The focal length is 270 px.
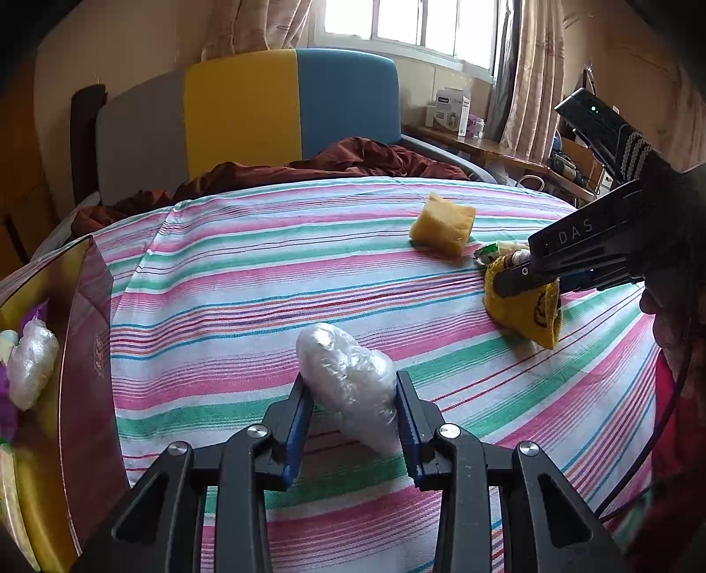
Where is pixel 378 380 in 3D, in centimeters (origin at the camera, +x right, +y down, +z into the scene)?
(1.1, 2.8, 10.2)

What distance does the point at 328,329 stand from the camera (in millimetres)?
111

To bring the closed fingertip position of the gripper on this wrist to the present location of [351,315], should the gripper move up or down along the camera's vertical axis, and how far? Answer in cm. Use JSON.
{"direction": "up", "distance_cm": 3.0}

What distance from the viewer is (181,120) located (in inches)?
22.35

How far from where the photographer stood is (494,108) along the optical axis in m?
1.082

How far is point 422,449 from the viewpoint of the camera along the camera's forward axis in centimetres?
7.1

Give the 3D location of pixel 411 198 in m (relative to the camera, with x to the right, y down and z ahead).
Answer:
(0.084, -0.152, 0.346)

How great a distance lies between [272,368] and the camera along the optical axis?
14.3 cm

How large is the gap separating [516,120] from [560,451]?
1.673 m

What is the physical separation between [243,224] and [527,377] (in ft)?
0.962

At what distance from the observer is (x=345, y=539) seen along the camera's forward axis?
8.1 cm

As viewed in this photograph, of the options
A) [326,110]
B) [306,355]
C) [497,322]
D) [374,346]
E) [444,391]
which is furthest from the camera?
[326,110]

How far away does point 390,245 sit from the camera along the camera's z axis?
0.250m

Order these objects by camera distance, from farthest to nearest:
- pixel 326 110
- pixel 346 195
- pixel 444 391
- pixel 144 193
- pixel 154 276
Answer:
pixel 326 110
pixel 144 193
pixel 346 195
pixel 154 276
pixel 444 391

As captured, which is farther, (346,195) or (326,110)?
(326,110)

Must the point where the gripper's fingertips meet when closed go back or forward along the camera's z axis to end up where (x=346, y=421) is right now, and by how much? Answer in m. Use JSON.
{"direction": "back", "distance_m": 0.029}

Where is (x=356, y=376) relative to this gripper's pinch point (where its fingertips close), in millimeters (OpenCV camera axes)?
(2, -9, -28)

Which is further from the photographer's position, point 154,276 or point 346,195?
point 346,195

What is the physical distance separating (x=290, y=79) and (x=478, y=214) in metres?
0.759

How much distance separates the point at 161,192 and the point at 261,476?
20.73 inches

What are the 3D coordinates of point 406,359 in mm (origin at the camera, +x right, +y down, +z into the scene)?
(33, 30, 155)

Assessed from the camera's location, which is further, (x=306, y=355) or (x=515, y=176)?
(x=515, y=176)

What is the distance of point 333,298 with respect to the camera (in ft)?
0.622

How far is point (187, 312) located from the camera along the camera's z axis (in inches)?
6.63

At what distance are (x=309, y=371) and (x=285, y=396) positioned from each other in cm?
3.8

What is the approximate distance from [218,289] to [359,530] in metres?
0.180

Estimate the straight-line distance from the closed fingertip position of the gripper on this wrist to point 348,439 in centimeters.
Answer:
3.0
